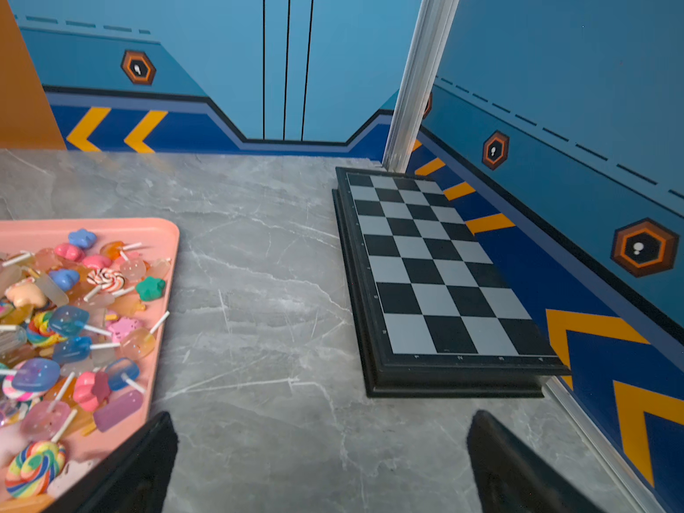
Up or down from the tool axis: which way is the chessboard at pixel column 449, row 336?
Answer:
Down.
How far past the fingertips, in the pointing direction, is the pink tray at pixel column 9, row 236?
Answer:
Approx. 0.220 meters.
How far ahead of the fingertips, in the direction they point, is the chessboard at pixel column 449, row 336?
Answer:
Approx. 0.129 meters.
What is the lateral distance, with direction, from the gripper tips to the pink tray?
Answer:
0.328 meters left.
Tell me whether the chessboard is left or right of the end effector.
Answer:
Right.
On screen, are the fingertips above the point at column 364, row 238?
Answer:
No.
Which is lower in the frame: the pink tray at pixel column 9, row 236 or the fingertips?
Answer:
The fingertips.
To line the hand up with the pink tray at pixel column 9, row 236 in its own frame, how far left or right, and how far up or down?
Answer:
0.328 meters left / 0.031 meters down.
